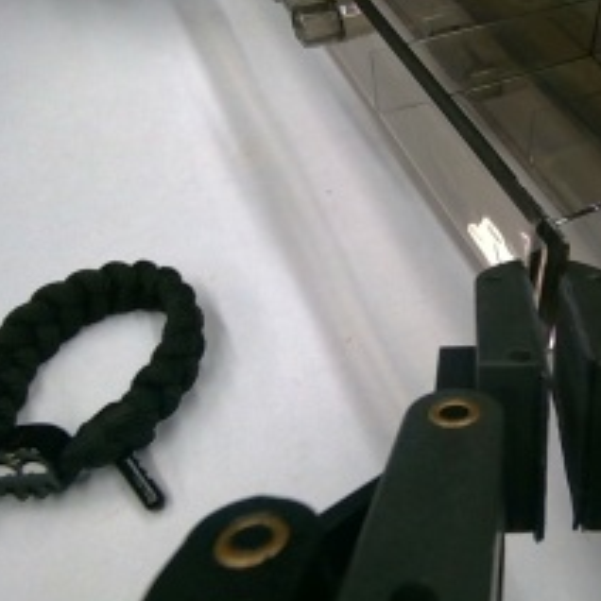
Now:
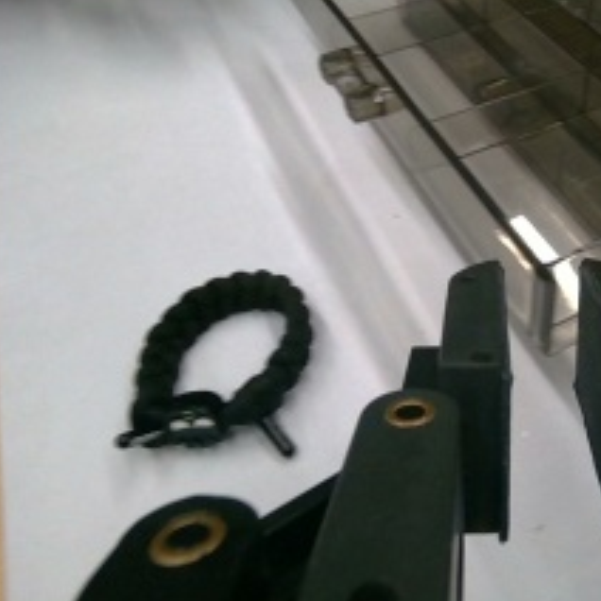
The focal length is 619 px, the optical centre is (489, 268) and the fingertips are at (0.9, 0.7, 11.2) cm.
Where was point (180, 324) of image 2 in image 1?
[31, 330]
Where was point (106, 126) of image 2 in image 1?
out of view
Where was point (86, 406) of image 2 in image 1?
out of view
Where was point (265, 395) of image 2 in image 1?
[123, 429]
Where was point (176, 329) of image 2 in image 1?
[26, 337]
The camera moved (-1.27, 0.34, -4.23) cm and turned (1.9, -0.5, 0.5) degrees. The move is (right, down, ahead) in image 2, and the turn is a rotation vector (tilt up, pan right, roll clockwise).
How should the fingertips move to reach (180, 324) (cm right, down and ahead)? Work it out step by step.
Match in image 1: (31, 330)
Lens distortion: small
Corrected for the turn = (31, 330) rotated by (-1.9, 0.5, -0.5) degrees = (38, 354)
Disparity in x = 38 - 180 = -142 px
Pixels from centre = 38 - 489 = -451 px
Depth = (focal length · move right - pixels from centre · move ahead) / disparity = (619 · (-1.27) - (-451) · (-4.23)) / (-142) = (-786.13 - 1907.73) / (-142) = -2693.86 / (-142) = 19.0 cm
Right of the camera = (x - centre x) · depth / focal length = (180 - 489) · 19.0 / 619 = -9.5 cm
Down from the camera = (y - centre y) · depth / focal length = (324 - 268) · 19.0 / 619 = 1.7 cm
From the fingertips = (right, down, depth) - fingertips = (-9.5, 1.7, 19.0) - (0.9, 0.7, 11.2) = (-10.4, 1.0, 7.8) cm
Between the fingers? no
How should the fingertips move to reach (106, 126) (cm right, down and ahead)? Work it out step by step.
Match in image 1: out of view, so can't triangulate
Depth ≈ 26.2 cm
Right of the camera ≈ -16.4 cm
Down from the camera ≈ -6.1 cm
From the fingertips = (right, down, depth) - fingertips = (-16.4, -6.1, 26.2) - (0.9, 0.7, 11.2) = (-17.3, -6.8, 15.0) cm
Between the fingers? no
